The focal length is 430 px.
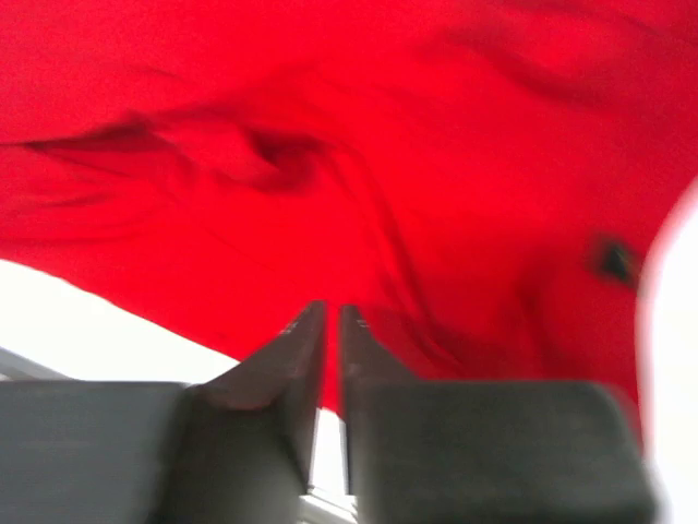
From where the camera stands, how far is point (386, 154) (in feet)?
0.63

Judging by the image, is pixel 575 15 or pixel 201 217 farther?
pixel 201 217

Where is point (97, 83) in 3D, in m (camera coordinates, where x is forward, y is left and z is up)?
(0.251, 0.150, 0.110)

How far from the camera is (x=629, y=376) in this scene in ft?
0.57

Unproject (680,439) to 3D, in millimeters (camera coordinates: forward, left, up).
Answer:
(171, -134, -69)

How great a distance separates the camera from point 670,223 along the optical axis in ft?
0.51

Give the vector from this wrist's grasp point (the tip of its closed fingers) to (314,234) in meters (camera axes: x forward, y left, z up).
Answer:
(0.068, 0.011, 0.034)

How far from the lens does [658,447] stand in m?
0.17

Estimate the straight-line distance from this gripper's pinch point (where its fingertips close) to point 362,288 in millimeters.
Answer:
66

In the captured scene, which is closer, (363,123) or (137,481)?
(137,481)

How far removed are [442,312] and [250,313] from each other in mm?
111

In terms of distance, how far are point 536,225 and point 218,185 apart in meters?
0.16

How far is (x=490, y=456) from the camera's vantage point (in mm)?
31

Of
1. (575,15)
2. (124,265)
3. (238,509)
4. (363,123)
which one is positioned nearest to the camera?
(238,509)

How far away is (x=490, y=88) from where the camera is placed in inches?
6.68

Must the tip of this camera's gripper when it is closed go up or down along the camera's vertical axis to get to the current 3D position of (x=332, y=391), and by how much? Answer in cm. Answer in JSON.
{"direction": "down", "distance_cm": 5.0}

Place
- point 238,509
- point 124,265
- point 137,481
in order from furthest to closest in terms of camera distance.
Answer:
point 124,265 → point 238,509 → point 137,481

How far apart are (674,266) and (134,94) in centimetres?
27.7

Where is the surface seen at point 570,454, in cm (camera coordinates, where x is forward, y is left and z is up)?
(3.1, -1.6, -1.4)

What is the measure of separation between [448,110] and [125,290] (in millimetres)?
232

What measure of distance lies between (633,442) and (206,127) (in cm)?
23.7

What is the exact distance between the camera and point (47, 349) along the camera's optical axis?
13.45 inches

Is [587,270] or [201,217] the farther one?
[201,217]

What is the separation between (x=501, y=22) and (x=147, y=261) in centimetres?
23.3

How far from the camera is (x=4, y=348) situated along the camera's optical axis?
0.37m

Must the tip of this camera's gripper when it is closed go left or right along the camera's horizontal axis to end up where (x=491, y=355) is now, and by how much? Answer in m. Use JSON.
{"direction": "right", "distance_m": 0.071}

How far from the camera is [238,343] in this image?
0.839 feet
